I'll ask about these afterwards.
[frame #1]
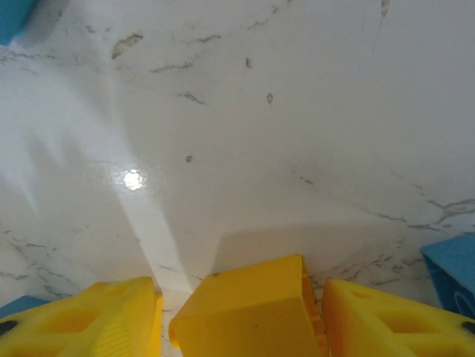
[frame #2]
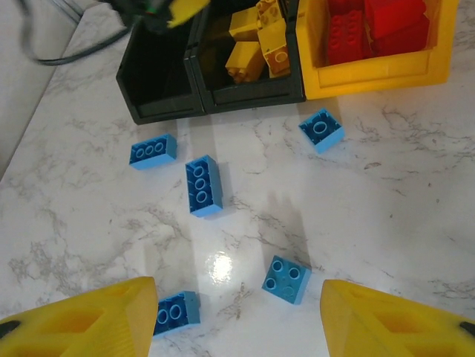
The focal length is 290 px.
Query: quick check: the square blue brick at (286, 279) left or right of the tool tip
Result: right
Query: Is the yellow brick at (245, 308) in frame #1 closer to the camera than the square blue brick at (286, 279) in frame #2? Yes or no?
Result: yes
